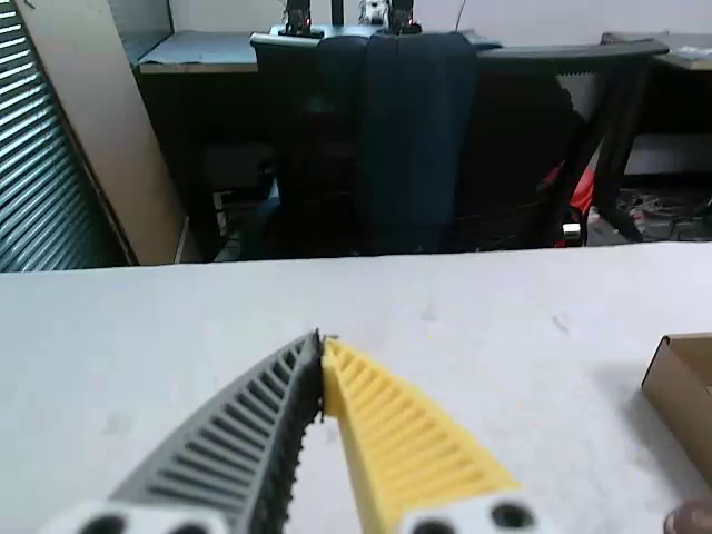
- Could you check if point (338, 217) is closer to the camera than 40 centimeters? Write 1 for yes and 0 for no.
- 0
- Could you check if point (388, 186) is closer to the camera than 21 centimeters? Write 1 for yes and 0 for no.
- 0
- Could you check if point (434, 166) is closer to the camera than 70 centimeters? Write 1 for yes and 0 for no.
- 1
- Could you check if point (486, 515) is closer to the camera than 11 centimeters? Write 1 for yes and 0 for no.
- 1
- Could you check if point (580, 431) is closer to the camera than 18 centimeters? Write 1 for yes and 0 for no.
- 0
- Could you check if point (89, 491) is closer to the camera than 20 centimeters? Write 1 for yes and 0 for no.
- 0
